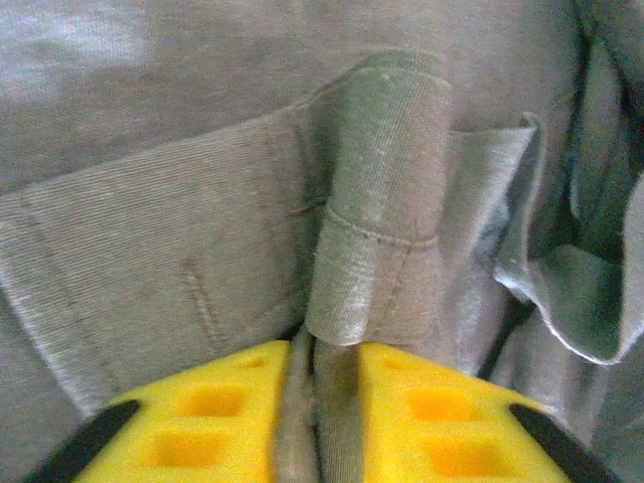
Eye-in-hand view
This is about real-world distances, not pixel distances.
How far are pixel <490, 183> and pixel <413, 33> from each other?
1.9 in
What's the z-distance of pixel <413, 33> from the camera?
4.3 in
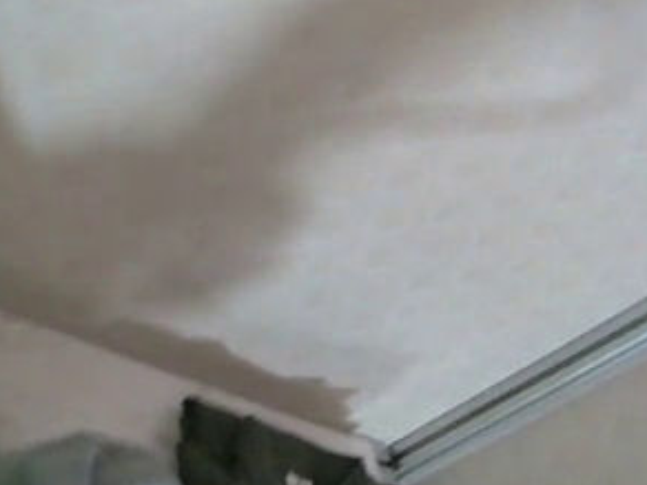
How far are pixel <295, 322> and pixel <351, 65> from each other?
11.0 in
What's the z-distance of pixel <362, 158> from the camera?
23.7 in
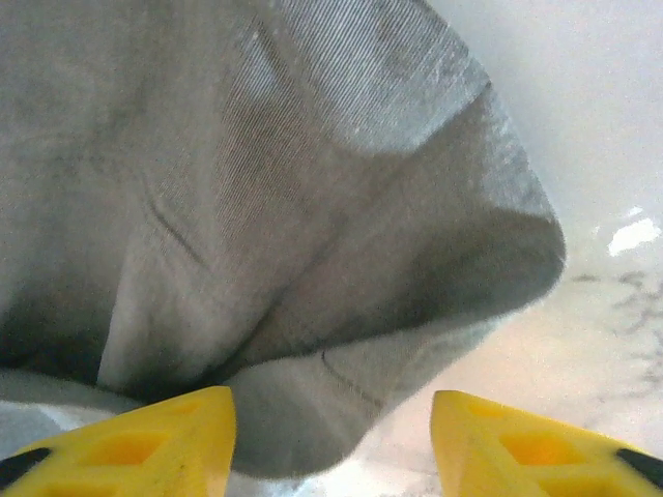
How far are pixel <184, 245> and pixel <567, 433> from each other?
4.1 in
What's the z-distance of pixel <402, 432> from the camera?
5.9 in
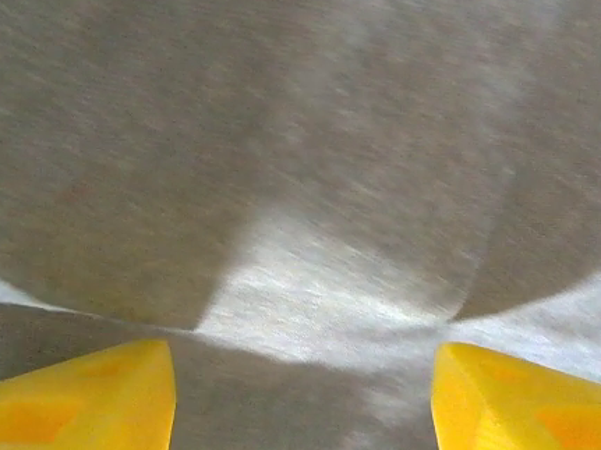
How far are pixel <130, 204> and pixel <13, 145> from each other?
0.7 in
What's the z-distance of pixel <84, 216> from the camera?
3.2 in
